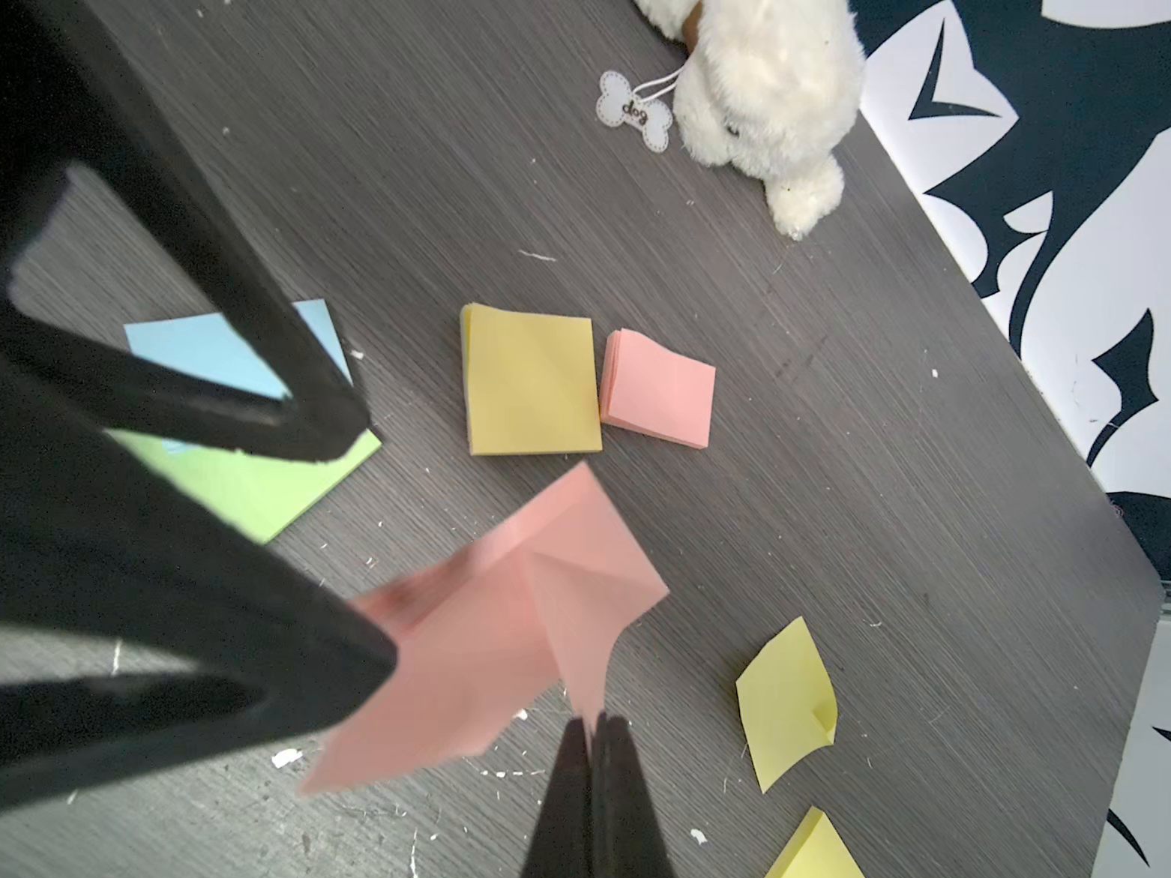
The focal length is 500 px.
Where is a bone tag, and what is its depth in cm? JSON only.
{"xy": [622, 107], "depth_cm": 33.4}
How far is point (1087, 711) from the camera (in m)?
0.47
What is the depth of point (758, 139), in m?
0.31
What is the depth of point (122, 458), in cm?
4.9
